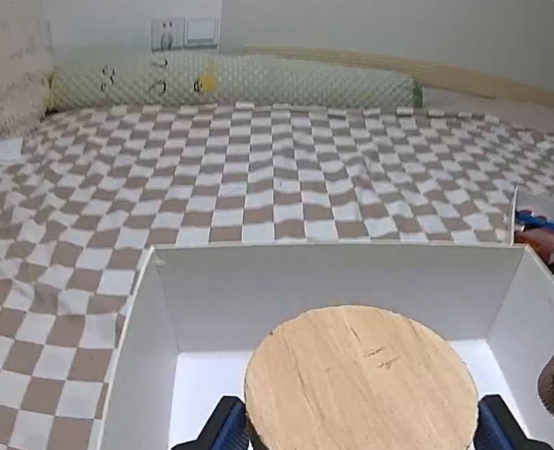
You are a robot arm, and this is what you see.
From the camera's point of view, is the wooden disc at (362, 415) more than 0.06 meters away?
yes
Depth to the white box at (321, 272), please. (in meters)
That's 0.313 meters.
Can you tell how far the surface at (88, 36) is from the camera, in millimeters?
Its depth is about 924 millimeters.
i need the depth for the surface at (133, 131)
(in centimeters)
It's about 77.9 centimeters away.
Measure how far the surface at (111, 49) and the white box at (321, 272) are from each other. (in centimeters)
They're about 91.4 centimeters apart.
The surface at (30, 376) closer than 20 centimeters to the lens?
no
